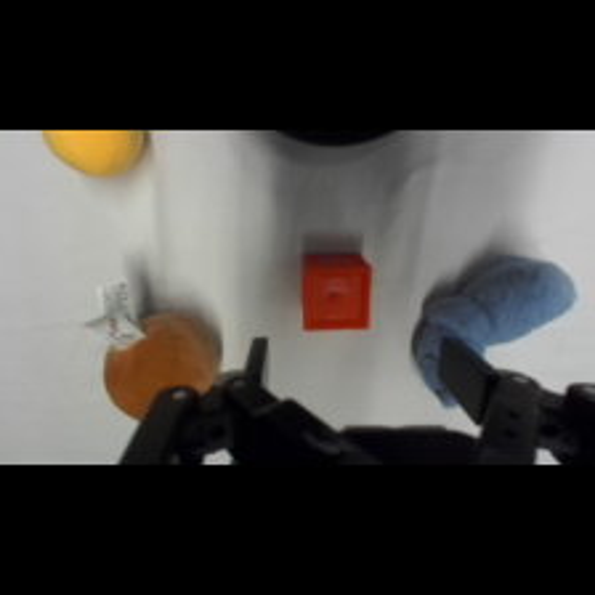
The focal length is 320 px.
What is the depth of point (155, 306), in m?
0.332
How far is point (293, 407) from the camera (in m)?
0.089
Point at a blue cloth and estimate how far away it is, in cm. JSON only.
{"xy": [495, 317], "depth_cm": 26.8}
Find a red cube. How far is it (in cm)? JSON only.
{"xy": [336, 290], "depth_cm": 27.2}
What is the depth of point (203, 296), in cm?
32.7
